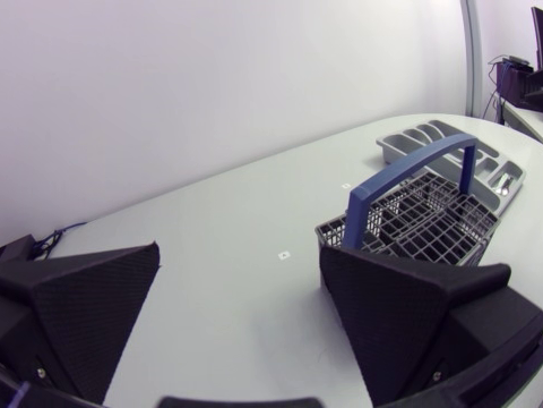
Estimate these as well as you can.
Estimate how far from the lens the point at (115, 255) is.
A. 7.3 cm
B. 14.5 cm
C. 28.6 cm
A.
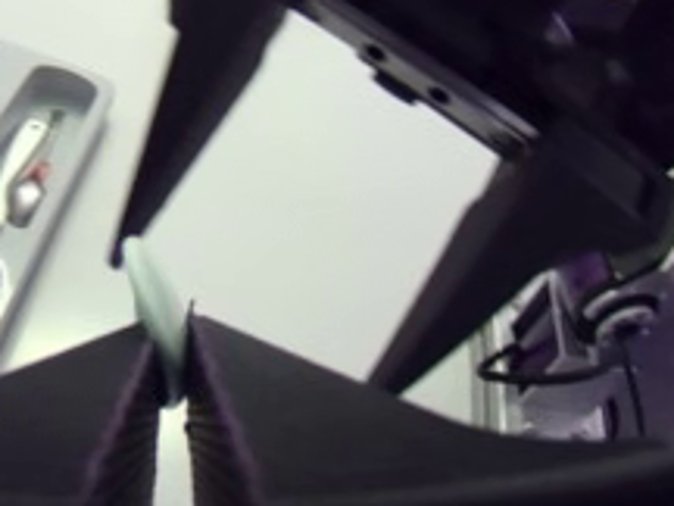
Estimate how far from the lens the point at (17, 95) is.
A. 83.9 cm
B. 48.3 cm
B.
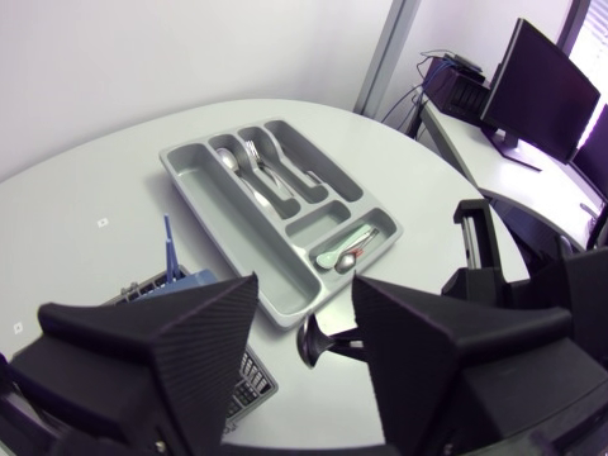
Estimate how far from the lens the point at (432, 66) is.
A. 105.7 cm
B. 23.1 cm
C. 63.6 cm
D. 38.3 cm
A.
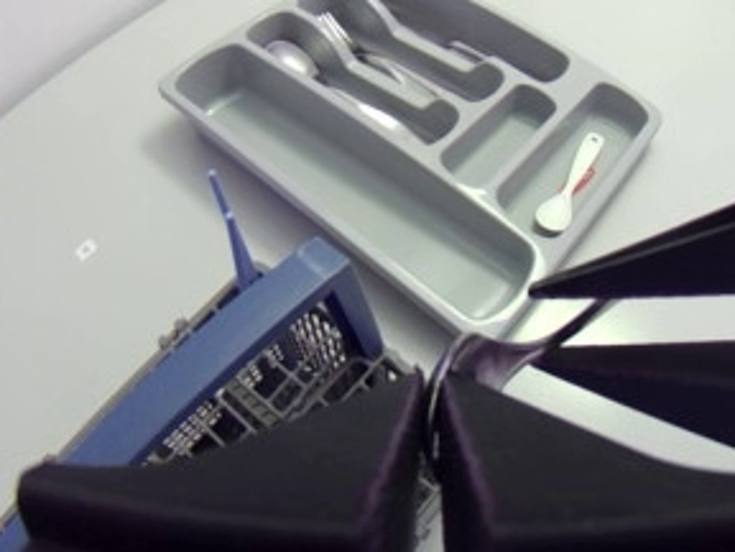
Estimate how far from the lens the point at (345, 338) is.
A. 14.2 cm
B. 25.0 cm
B.
